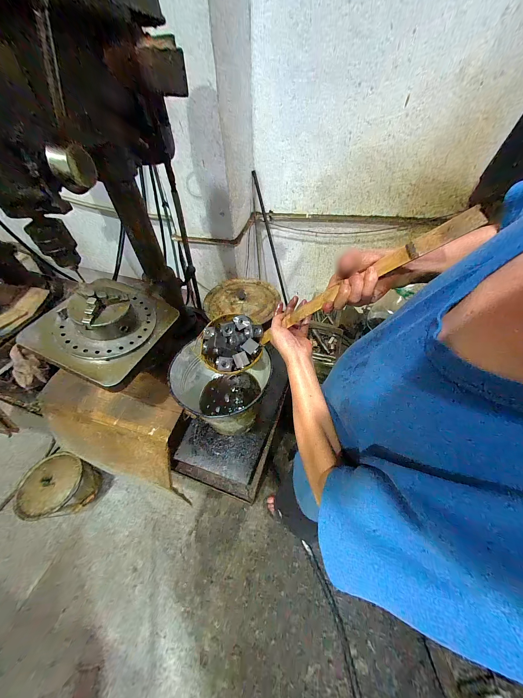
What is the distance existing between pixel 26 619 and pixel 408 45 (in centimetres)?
242.5

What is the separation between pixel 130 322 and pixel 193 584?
114.2 cm

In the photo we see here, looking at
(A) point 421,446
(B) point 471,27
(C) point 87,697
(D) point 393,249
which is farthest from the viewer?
(C) point 87,697

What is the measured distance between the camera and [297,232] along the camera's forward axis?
1.241 meters

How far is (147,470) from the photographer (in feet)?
2.200

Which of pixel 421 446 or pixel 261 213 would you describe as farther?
pixel 261 213

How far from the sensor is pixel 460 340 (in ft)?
0.590

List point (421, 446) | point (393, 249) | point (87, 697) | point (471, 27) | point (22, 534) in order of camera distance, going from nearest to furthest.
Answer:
1. point (421, 446)
2. point (393, 249)
3. point (471, 27)
4. point (87, 697)
5. point (22, 534)

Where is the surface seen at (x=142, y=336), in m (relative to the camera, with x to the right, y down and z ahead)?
(-0.295, -0.031, 0.566)

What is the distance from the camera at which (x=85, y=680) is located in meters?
0.820

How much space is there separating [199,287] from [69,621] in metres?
1.556

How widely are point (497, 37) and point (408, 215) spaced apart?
1.551 feet

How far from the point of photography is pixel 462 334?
0.181 metres

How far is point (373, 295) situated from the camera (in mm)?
337

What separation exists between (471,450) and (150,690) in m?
1.383

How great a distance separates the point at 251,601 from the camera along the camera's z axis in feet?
3.093

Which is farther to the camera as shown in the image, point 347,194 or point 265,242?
point 265,242

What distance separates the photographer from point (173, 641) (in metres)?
0.866

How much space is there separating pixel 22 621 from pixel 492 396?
65.82 inches

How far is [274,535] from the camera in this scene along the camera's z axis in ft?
3.462

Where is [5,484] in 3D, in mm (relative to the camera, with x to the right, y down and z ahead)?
(-1389, 734, 1240)

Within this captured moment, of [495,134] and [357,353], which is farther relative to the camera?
[495,134]

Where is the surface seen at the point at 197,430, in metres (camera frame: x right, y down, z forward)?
(-0.192, 0.243, 0.686)
